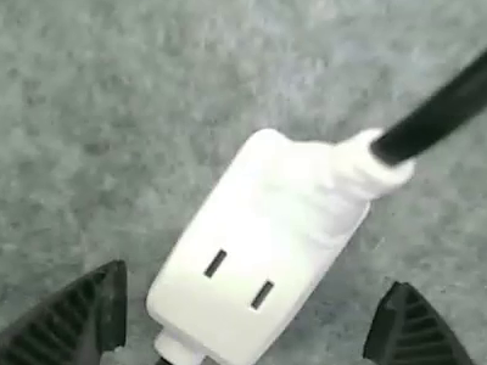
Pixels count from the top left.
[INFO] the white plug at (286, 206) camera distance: 0.11 m
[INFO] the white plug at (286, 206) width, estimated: 0.03 m
